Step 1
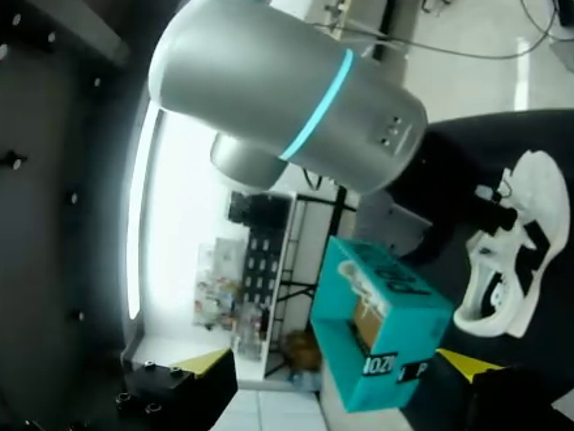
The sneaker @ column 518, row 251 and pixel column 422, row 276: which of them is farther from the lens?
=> Pixel column 422, row 276 sits farther back.
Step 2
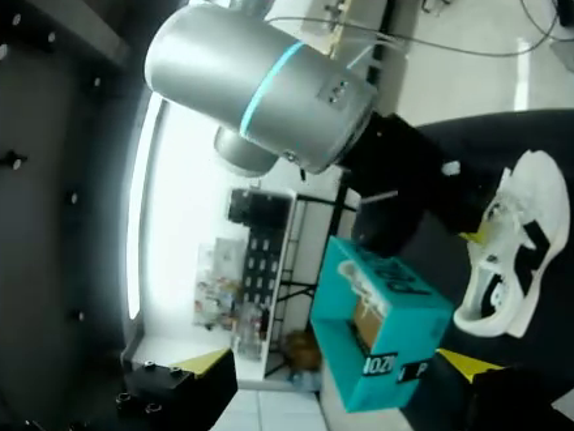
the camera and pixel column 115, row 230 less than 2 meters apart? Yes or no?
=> no
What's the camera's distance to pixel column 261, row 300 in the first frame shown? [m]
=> Close to 3.07 meters.
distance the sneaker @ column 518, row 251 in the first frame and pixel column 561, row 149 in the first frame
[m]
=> Somewhere around 0.19 meters.
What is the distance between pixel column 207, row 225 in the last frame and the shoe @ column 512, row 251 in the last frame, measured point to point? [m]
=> Roughly 3.24 meters.
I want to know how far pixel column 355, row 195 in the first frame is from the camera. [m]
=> I'd estimate 3.16 meters.
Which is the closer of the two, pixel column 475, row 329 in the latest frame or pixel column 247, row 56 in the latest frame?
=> Pixel column 247, row 56 in the latest frame sits closer.
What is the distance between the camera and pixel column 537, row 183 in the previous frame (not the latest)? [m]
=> It's about 0.26 meters away.
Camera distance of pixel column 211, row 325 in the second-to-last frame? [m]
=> Close to 3.51 meters.
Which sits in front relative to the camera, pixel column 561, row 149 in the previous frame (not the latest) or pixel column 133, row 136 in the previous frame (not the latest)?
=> That would be pixel column 561, row 149 in the previous frame (not the latest).
